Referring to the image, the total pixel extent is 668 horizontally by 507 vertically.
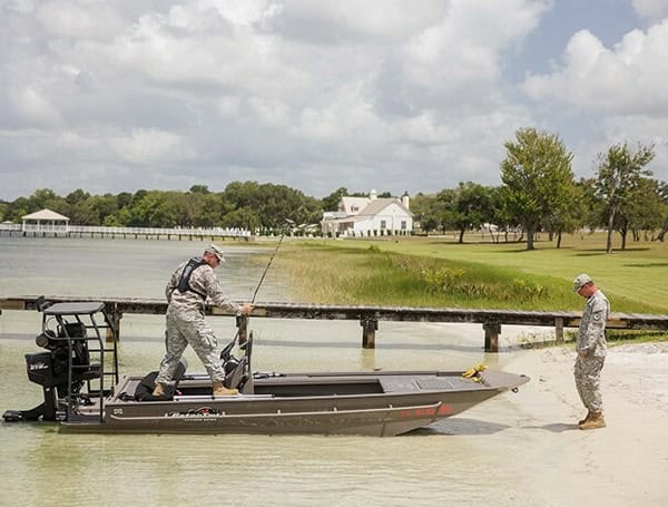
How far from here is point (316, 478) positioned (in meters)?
9.01

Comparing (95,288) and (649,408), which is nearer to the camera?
(649,408)

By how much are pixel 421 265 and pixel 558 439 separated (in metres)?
26.8

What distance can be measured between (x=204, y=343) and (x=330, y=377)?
2.03 metres

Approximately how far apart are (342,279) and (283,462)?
24402mm

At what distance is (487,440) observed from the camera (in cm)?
1077

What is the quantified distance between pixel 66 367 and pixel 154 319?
14.4 metres

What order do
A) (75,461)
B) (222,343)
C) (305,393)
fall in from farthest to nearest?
(222,343) → (305,393) → (75,461)

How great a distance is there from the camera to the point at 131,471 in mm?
9195

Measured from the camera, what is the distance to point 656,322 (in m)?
18.2

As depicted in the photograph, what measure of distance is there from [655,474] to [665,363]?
22.5 feet

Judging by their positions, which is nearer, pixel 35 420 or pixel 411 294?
pixel 35 420

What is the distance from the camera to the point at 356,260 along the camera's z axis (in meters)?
48.8

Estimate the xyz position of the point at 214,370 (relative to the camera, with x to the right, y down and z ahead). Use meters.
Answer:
(-1.56, 1.52, 10.62)

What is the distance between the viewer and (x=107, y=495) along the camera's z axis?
27.6 feet

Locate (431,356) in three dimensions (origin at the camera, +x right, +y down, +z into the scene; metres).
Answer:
(2.23, 2.35, 18.66)

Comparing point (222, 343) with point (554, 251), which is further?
point (554, 251)

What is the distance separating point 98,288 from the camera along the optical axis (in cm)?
3556

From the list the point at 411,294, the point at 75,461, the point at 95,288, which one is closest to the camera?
the point at 75,461

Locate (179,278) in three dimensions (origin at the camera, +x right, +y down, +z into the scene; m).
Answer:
(-1.99, 0.32, 10.52)

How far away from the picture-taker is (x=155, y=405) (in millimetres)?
10234

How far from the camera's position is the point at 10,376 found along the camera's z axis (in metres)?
15.0

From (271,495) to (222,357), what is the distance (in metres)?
3.10
